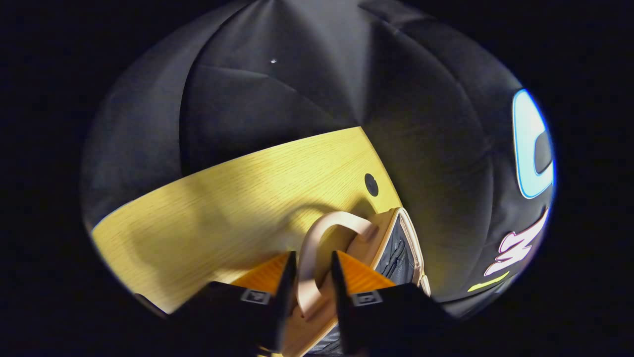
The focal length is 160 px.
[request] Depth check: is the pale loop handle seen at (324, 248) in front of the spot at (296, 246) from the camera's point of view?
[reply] No
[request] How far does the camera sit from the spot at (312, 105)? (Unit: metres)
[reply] 0.304 metres, roughly.
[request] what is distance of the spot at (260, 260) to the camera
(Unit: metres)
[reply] Roughly 0.138 metres.
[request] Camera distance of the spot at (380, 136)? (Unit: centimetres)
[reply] Looks like 34.5 centimetres.
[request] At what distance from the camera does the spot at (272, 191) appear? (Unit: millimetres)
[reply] 175 millimetres from the camera.
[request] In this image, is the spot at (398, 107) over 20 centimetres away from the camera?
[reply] Yes
